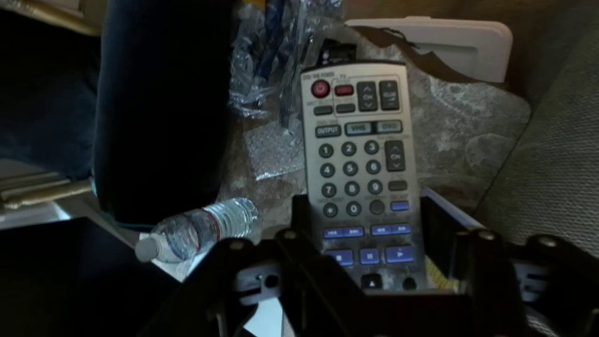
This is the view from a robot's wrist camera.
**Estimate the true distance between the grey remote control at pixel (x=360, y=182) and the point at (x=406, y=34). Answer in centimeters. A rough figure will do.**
77 cm

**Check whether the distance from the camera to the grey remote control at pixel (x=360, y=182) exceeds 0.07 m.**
yes

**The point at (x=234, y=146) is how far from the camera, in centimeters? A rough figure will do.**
58 cm

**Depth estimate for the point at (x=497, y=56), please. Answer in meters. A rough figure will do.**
0.72 m

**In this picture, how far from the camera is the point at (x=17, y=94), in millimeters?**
923 mm

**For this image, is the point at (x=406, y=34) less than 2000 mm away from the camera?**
yes

